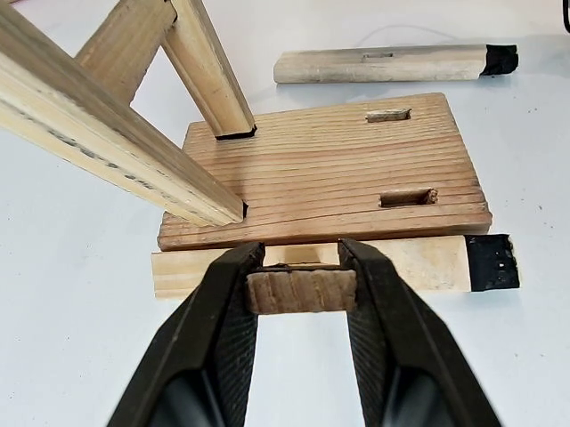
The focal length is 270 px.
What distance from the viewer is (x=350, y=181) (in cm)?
16.0

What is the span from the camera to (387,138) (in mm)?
176

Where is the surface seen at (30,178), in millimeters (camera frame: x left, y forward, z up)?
(271, 277, 55)

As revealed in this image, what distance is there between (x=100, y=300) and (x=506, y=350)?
0.265 meters

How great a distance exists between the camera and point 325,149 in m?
0.178

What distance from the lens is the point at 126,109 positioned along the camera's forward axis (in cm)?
10.2

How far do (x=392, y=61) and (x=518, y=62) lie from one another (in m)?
0.108

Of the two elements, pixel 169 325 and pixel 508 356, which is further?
pixel 508 356

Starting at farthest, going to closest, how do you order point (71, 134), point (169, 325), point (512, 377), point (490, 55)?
point (490, 55)
point (512, 377)
point (71, 134)
point (169, 325)

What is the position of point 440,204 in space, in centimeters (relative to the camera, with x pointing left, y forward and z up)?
(-8.2, 15.2, 1.5)

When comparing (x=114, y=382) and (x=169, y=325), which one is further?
(x=114, y=382)

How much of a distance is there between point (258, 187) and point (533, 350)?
180mm

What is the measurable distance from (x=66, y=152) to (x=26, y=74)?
1.03 inches

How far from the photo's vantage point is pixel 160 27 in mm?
145

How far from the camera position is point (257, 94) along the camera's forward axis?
0.286 meters

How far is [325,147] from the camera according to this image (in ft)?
0.590

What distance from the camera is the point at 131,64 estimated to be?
0.123m

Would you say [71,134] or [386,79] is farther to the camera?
[386,79]

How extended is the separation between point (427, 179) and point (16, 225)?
348 mm

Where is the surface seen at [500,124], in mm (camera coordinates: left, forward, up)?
(-168, 221, 88)

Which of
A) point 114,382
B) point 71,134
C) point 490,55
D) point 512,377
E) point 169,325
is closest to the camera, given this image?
point 169,325

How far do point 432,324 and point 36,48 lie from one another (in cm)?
12.5

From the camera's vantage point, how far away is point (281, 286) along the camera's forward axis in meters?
0.075
